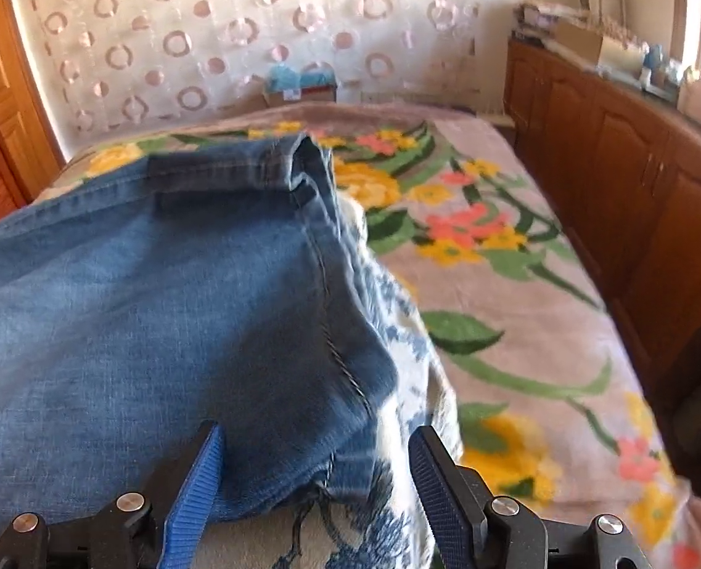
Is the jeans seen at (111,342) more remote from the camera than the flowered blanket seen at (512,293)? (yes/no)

No.

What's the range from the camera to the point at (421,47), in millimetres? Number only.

1530

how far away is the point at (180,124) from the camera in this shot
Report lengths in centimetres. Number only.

172.9

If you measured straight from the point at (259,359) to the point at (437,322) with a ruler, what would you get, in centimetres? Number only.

40.9

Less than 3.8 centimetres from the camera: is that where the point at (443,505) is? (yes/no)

No.

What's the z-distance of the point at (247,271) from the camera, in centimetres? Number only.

17.7

